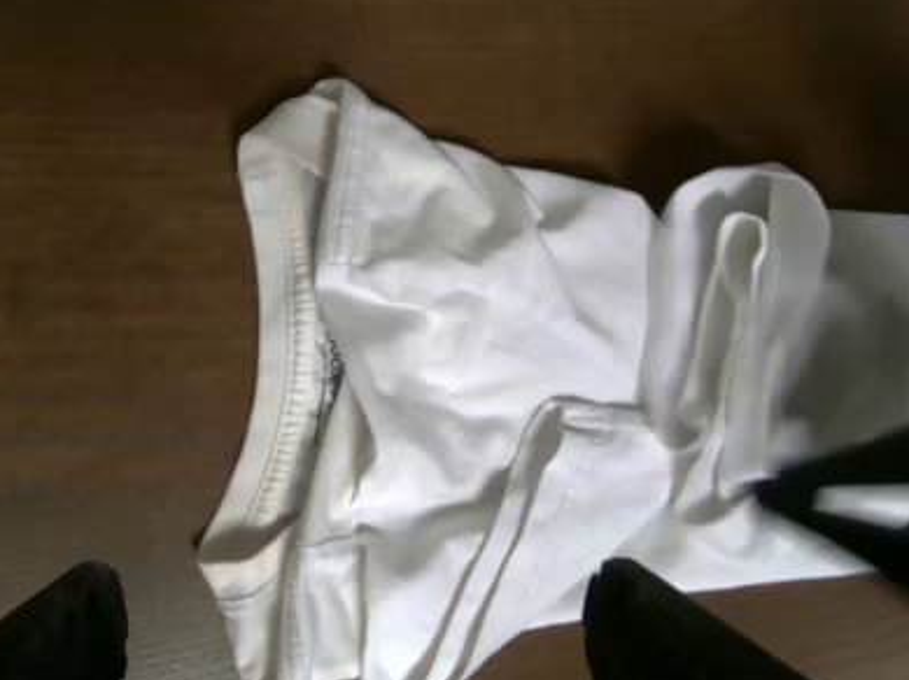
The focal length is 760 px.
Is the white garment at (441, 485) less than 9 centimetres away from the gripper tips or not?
No
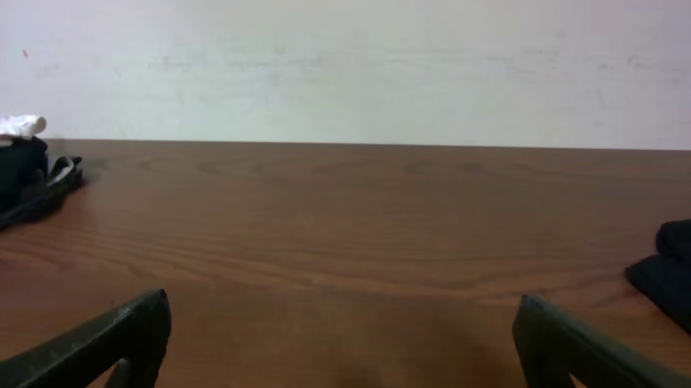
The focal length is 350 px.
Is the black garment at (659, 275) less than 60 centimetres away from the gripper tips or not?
Yes
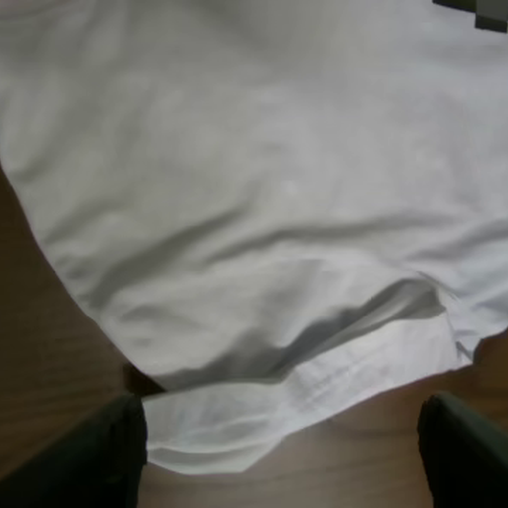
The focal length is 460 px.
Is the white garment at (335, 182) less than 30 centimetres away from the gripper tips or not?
Yes
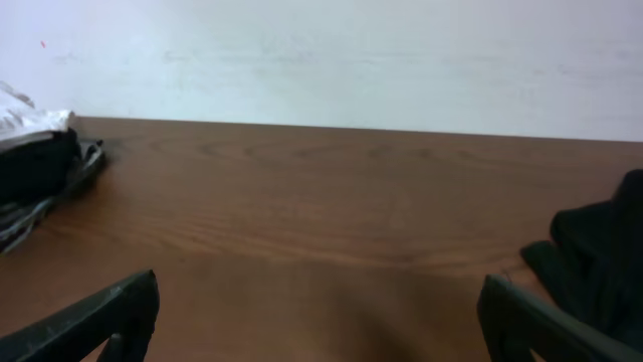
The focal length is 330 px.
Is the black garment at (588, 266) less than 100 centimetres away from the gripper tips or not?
Yes
